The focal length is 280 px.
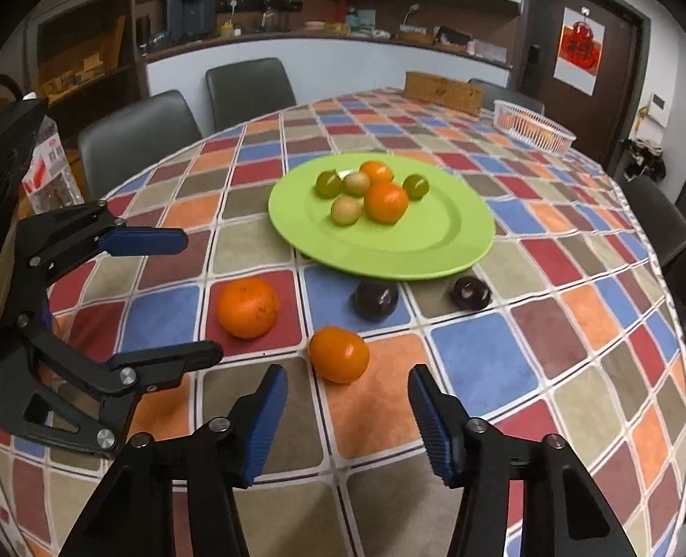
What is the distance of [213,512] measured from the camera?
0.043 m

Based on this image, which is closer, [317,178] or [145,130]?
[317,178]

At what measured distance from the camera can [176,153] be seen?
411 mm

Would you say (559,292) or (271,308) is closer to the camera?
(271,308)

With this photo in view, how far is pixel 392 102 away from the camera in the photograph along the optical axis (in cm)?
68.7

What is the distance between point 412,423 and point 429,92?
0.903 metres

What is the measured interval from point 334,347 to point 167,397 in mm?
111

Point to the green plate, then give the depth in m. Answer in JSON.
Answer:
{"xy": [436, 243], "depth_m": 0.235}

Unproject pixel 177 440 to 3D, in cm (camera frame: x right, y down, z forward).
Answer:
(-5.3, 5.1, 6.9)

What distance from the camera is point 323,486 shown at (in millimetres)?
114

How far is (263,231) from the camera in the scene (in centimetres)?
24.9

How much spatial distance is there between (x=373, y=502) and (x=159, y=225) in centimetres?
31.3

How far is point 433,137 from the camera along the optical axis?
1.521ft

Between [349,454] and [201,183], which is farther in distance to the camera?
[201,183]

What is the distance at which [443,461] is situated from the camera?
0.068 m

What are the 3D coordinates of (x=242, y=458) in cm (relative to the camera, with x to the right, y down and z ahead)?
(-2.9, 5.0, 6.5)

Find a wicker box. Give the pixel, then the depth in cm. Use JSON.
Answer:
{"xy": [443, 91], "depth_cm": 69.2}

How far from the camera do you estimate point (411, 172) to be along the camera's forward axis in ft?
1.027

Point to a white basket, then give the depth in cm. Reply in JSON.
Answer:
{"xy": [533, 126], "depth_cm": 52.3}

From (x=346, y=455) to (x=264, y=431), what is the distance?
0.211ft
